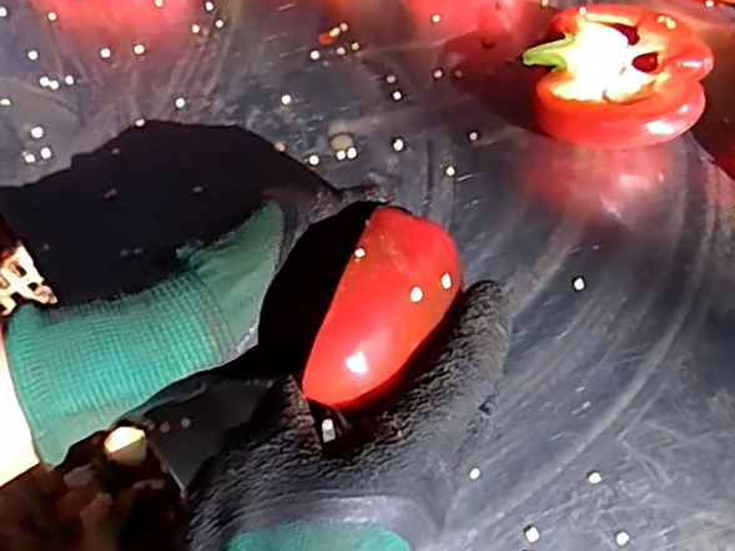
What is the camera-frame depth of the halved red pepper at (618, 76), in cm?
44.1
